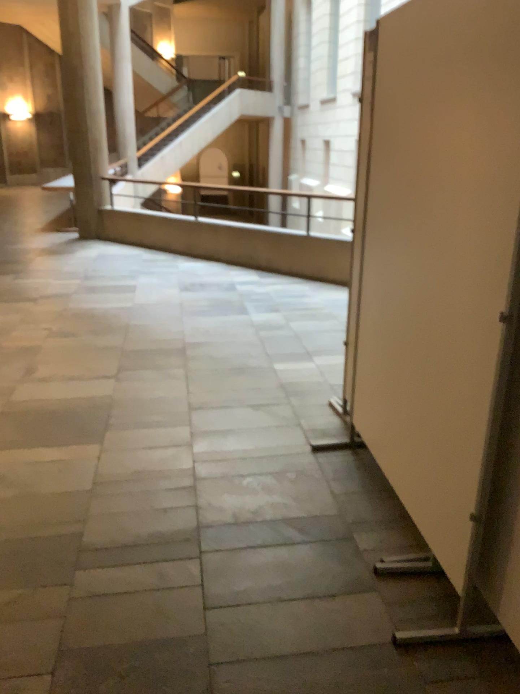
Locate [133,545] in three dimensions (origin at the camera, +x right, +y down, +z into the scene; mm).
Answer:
(-494, 769, 2246)

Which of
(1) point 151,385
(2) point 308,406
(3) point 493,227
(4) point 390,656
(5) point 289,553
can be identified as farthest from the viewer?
(1) point 151,385

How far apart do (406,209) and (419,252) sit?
20 cm

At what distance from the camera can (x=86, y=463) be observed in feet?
9.17

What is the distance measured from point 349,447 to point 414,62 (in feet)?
5.79

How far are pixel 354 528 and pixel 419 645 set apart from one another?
0.59 metres

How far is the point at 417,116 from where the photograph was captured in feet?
6.47

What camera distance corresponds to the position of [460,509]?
177 centimetres

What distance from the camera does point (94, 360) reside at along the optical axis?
13.3ft

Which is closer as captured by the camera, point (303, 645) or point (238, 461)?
point (303, 645)

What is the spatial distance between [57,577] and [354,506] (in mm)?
1207

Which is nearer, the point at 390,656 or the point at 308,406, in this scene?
the point at 390,656

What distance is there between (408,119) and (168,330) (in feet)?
9.87

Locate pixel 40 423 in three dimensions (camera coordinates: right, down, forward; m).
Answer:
(-1.21, 0.43, 3.20)

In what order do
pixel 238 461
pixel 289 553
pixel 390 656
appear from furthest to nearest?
pixel 238 461
pixel 289 553
pixel 390 656

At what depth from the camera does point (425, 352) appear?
1.99 m

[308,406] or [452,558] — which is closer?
[452,558]

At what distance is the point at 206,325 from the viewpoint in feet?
15.9

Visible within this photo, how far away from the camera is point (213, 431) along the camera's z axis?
3.12 m

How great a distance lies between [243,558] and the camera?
2180mm

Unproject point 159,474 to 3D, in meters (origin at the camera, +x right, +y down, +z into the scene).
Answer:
(-0.47, 0.60, 2.71)

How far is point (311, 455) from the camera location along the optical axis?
2.89m

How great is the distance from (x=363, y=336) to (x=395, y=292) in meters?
0.49
